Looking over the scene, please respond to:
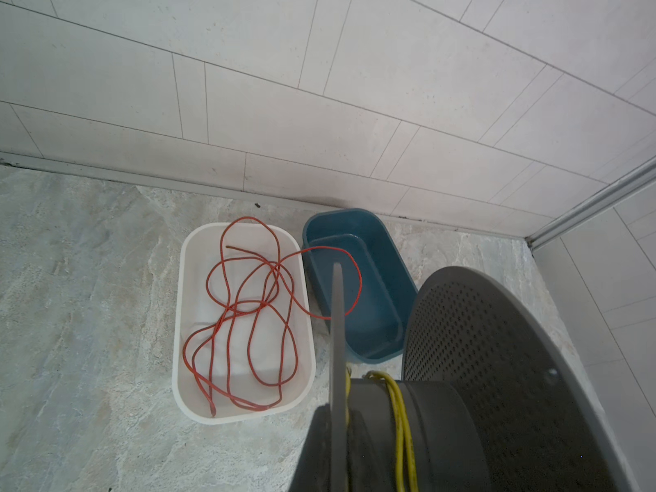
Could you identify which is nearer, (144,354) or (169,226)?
(144,354)

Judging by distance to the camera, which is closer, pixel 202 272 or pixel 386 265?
pixel 202 272

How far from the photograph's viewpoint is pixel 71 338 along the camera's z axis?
335mm

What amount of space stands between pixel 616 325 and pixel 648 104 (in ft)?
1.405

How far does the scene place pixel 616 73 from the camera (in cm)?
42.1

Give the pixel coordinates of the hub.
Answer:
(399, 417)

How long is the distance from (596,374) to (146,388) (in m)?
0.914

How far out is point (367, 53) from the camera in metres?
0.377

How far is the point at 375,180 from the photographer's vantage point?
56.7 centimetres

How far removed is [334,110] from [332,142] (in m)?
0.056

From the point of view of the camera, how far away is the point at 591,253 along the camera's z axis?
0.663 m

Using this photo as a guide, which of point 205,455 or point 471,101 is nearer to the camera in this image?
point 205,455

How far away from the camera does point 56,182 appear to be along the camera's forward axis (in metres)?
0.424

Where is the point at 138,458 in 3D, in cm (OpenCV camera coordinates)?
(-21.2, 22.4, 29.8)

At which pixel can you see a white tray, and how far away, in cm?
(179,324), 32.1 cm

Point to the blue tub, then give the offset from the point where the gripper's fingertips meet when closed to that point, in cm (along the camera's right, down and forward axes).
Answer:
(377, 277), offset (9.4, 0.2, 43.1)

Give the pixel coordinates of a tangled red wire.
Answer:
(245, 315)

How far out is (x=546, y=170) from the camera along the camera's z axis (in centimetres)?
57.8

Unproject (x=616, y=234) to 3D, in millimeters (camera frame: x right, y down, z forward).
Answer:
(664, -24, 623)

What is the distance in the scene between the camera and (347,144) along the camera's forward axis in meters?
0.489

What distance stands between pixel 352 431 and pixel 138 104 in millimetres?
490
